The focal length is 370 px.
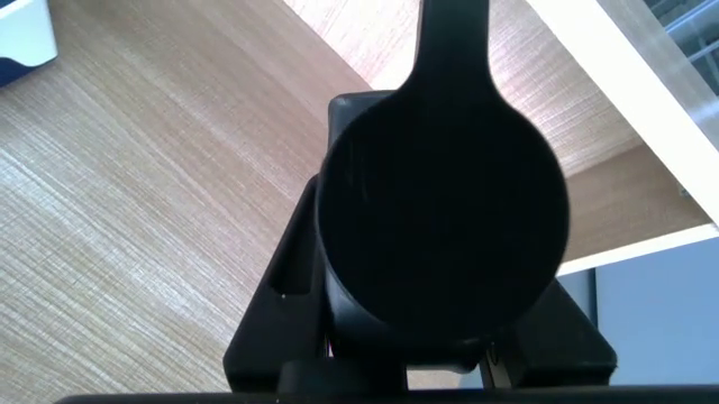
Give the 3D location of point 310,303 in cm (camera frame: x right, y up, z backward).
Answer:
(-1.1, -2.3, -8.0)

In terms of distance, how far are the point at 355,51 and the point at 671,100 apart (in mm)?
330

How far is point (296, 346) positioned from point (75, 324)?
0.225 metres

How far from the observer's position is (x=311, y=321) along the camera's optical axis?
0.250 ft

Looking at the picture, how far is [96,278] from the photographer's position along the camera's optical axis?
9.18 inches

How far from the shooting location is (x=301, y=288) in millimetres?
85

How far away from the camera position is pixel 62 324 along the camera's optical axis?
217mm

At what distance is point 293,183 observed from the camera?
32.7 centimetres

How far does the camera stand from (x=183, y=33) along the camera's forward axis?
0.320 meters

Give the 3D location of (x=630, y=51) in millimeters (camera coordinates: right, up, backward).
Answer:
(108, 59, -144)

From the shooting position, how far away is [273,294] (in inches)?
3.24

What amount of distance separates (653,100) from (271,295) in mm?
167

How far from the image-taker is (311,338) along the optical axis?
73mm

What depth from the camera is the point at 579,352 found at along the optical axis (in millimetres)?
69

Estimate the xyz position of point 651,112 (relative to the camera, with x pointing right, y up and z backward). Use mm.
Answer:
(121, 36, -150)

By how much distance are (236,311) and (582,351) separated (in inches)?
9.80
